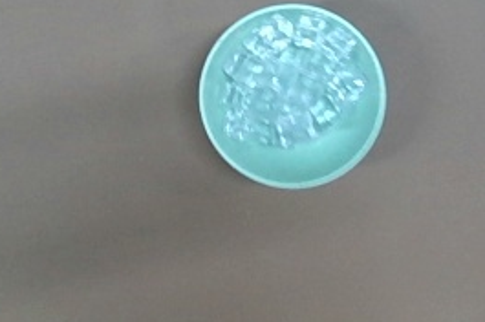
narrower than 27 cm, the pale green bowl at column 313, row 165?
Yes

